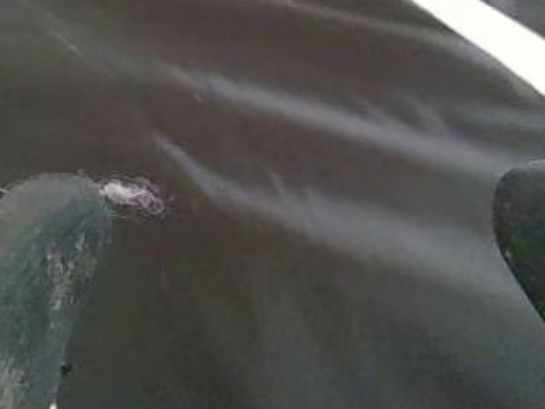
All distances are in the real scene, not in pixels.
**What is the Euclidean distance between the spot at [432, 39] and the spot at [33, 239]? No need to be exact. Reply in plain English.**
243 millimeters

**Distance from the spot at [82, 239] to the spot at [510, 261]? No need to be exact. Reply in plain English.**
approx 60 millimeters

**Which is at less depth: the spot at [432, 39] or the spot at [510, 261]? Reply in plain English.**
Going with the spot at [510, 261].

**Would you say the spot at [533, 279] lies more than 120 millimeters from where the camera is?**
No

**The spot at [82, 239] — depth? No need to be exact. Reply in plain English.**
Close to 90 millimeters.

